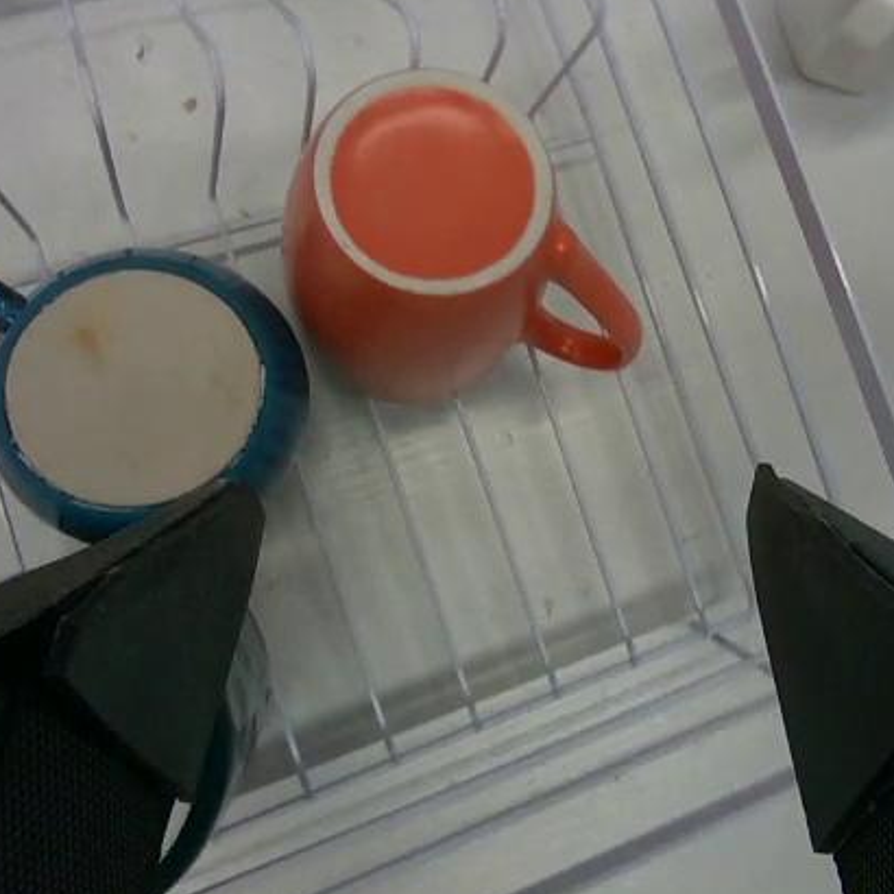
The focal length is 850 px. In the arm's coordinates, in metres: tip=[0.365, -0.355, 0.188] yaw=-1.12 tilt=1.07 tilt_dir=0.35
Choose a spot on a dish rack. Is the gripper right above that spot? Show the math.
Dish rack: at (500, 574)
Going straight down, the gripper lands at: (425, 570)
Offset right in the picture ≈ 0.027 m
Offset up in the picture ≈ -0.001 m
Picture right, in the arm's axes = (cos(yaw), sin(yaw)) = (cos(-1.12), sin(-1.12)) = (0.436, -0.900)
Picture up, in the arm's axes = (-sin(yaw), cos(yaw)) = (0.900, 0.436)
Move = offset right · picture right + offset up · picture up = 0.027 · (0.436, -0.900) + (-0.001) · (0.900, 0.436) = (0.011, -0.025) m
Goal = tip + move = (0.365, -0.355) + (0.011, -0.025) = (0.376, -0.380) m
Length of the move = √(0.011² + (-0.025)²) = 0.027 m
Lined up (within 0.02 m)? 0.027 ≥ 0.02, so no
